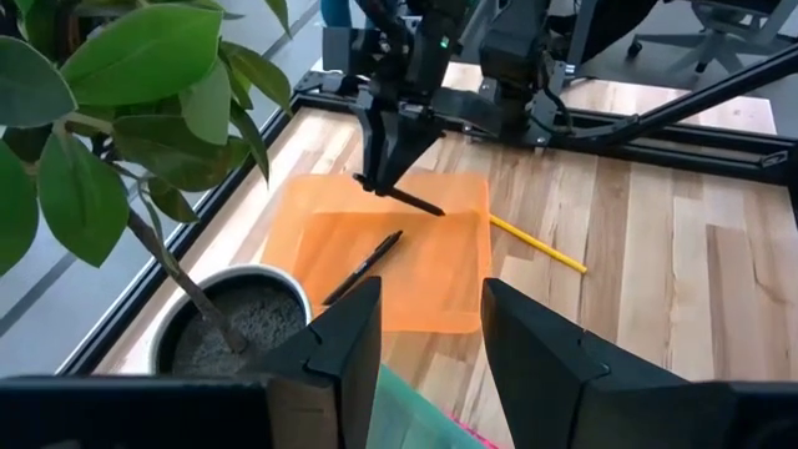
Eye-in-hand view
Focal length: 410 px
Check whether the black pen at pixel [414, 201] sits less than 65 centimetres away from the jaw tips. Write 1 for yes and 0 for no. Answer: 1
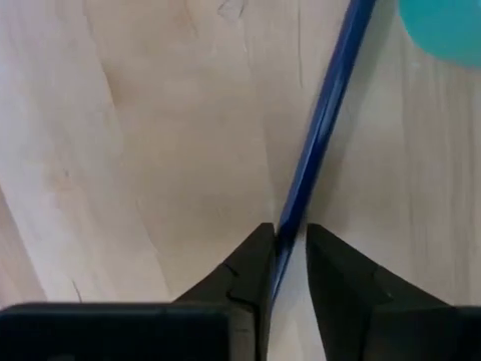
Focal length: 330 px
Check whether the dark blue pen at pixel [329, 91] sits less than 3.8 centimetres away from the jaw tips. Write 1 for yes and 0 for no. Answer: 0
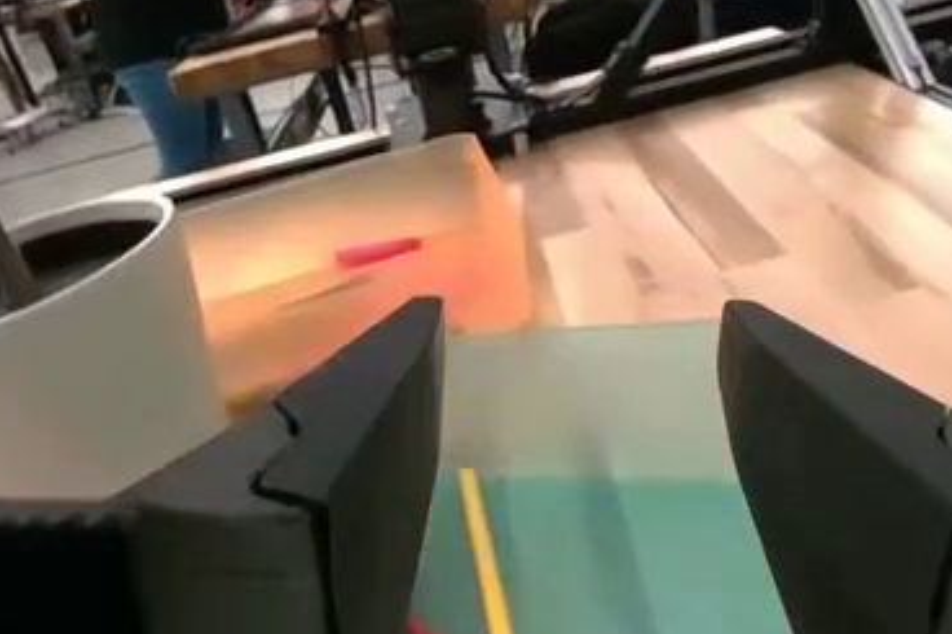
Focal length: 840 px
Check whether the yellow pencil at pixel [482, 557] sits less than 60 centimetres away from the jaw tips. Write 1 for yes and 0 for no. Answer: 1
